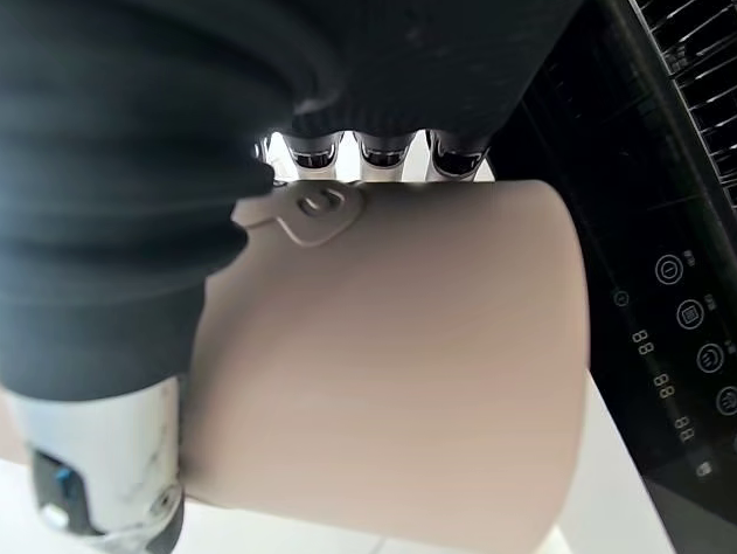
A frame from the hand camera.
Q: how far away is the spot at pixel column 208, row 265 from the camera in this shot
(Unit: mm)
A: 60 mm, roughly.
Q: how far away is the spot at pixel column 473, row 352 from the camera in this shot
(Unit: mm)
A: 80 mm, roughly.
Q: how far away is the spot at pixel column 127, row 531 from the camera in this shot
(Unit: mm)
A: 70 mm, roughly.
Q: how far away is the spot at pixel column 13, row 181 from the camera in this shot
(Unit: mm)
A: 44 mm, roughly.
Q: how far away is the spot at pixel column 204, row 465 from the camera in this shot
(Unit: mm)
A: 80 mm, roughly.
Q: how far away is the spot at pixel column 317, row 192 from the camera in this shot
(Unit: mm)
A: 97 mm, roughly.
